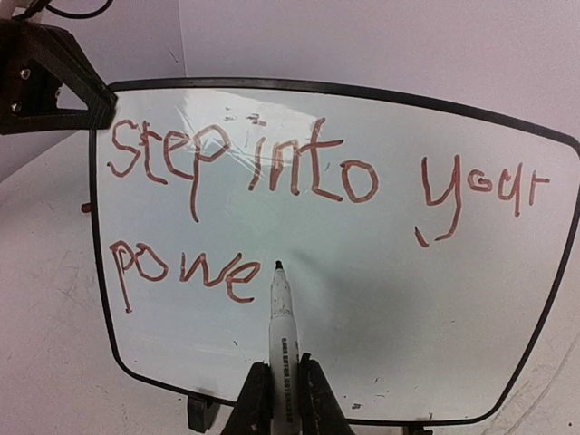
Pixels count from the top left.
How far does the camera sit from the spot at pixel column 412, row 187, in centimeters? A rough figure will do. Don't use digits.
fourteen centimetres
Please tell me the depth of the spot at pixel column 527, row 344 as seen from the camera. Measure in centimeters. A rough figure will do. Don't use digits.
fourteen centimetres
Compute the depth of the spot at pixel column 303, row 121 in camera coordinates. Measure in centimeters. A rough figure will do. Don't use digits.
fourteen centimetres
quick q: the spot at pixel column 511, row 225 farther from cam than the spot at pixel column 91, row 51?
no
Depth of the spot at pixel column 457, row 300 from the viewer, in centimeters? A rough figure will do. Don't use digits.
fifteen centimetres
For this image, determine the depth of the spot at pixel column 267, row 233. Measure in centimeters. A rough figure will do. Don't use digits.
sixteen centimetres
